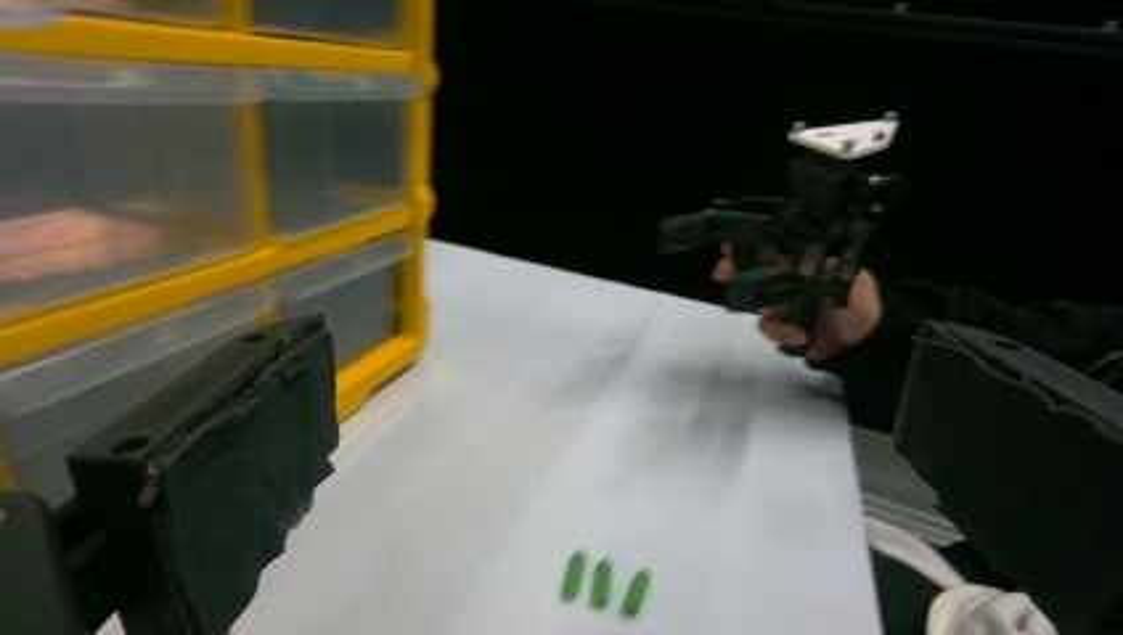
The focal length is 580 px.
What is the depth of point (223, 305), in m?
0.259
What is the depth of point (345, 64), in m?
0.298
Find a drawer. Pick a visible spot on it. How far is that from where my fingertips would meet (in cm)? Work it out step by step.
Where the fingertips would meet: pixel (610, 356), depth ≈ 11.4 cm
Drawer: pixel (123, 165), depth ≈ 21.2 cm
Ahead = object depth - fingertip depth = 21.2 - 11.4 = 9.8 cm
Right of the fingertips ≈ -17.2 cm
Down from the fingertips ≈ -6.4 cm
Distance = √(ahead² + right² + down²) = √(9.8² + (-17.2)² + (-6.4)²) = 20.8 cm
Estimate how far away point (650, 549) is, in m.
0.296
